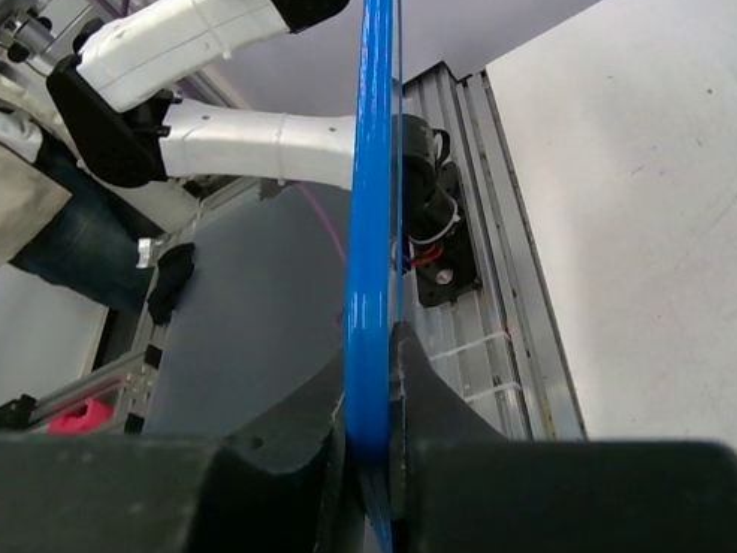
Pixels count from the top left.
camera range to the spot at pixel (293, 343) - 71.3 centimetres
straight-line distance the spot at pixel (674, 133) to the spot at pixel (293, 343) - 47.5 centimetres
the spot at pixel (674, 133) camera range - 54.2 centimetres
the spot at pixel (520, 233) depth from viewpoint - 59.4 centimetres
